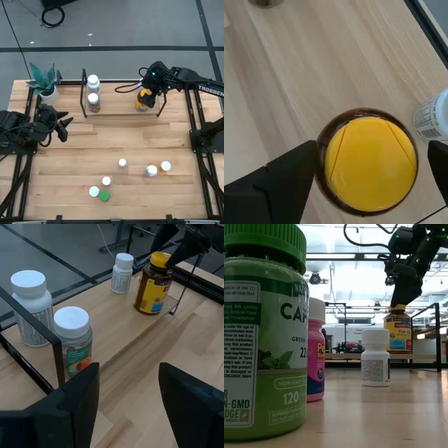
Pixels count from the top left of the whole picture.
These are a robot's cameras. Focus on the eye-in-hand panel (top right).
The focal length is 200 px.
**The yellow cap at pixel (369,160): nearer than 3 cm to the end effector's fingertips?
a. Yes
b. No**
a

